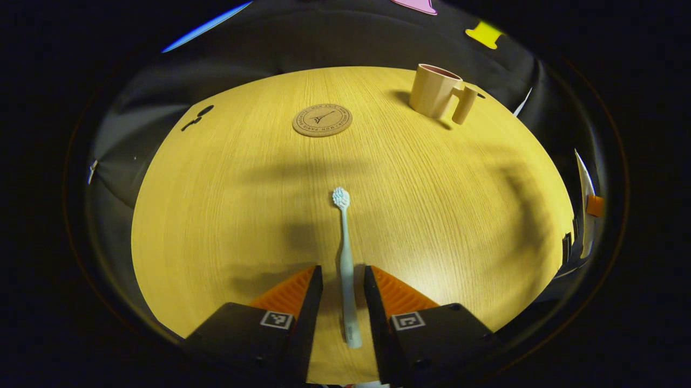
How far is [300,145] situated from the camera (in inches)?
8.25

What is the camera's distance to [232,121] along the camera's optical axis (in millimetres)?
244

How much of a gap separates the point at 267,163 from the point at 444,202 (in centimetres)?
22.0

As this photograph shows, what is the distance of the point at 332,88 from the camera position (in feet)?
0.94

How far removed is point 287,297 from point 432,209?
0.546 ft

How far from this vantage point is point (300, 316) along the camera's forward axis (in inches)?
2.88

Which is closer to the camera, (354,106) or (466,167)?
(466,167)

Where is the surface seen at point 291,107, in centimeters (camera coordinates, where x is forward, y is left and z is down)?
(25.3, 9.4, -18.1)

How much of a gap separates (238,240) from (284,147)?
5.57 inches

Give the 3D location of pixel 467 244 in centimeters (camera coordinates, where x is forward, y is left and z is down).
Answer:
(15.1, -13.5, 5.9)

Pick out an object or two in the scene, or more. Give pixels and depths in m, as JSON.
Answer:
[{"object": "toothbrush", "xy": [346, 264], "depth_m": 0.139}, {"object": "big wooden table", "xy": [226, 216], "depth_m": 0.165}, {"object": "round coaster", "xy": [322, 119], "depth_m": 0.233}, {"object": "cup", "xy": [429, 91], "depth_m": 0.195}]

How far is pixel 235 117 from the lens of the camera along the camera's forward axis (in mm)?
250

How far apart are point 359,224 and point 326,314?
0.344ft

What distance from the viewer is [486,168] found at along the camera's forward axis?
20.2 cm

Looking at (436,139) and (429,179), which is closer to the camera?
(429,179)

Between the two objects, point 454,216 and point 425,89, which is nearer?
point 454,216

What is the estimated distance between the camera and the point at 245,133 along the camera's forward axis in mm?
225

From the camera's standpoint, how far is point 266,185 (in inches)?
7.21
